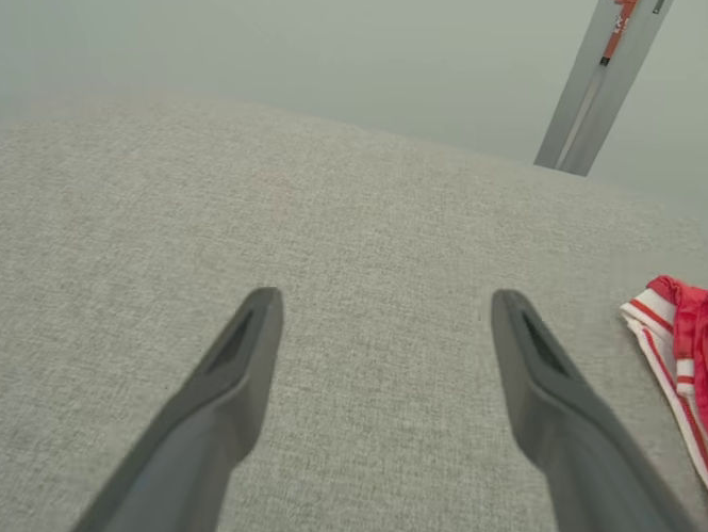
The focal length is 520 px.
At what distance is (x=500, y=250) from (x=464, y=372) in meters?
0.10

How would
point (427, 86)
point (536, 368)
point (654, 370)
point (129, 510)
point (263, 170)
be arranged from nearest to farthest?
1. point (129, 510)
2. point (536, 368)
3. point (654, 370)
4. point (263, 170)
5. point (427, 86)

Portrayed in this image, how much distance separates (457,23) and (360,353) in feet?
1.87

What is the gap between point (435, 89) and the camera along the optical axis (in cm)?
70.6

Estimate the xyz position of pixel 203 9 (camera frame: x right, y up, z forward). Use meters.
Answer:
(-0.198, 0.340, 0.693)

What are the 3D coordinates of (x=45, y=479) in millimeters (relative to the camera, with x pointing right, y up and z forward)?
(-99, -68, 164)

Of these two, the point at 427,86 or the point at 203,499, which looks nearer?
the point at 203,499

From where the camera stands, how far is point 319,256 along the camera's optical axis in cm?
26.7

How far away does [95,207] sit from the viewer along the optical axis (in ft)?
0.91

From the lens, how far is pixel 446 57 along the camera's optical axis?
0.68 meters

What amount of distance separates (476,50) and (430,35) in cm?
6.2

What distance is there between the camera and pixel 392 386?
0.686 feet

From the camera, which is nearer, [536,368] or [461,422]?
[536,368]

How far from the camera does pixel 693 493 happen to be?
189mm

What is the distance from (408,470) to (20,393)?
0.465ft

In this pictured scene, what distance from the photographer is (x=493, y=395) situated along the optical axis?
0.21 m

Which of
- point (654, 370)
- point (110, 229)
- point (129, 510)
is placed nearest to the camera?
point (129, 510)

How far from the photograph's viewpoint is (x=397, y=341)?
0.750ft

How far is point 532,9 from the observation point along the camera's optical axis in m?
0.63

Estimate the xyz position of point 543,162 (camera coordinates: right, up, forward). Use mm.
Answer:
(273, 149, 738)

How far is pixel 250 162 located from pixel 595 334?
0.23 m

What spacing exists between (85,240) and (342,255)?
126 mm

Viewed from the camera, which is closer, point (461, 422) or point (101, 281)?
point (461, 422)
